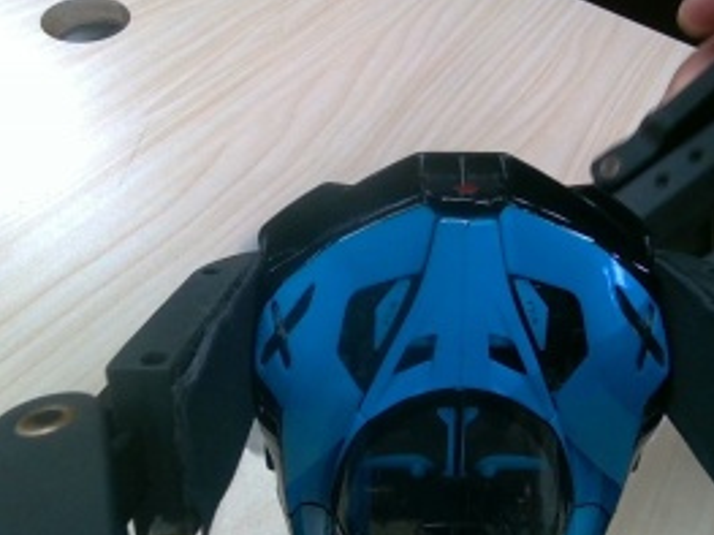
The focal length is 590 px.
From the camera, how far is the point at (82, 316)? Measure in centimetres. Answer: 24.3 cm.
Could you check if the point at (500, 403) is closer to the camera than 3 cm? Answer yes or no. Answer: No.
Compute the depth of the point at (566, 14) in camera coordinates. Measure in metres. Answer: 0.404 m.
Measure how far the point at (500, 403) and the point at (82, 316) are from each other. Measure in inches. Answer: 8.3 in.
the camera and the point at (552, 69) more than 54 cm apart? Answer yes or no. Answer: No.
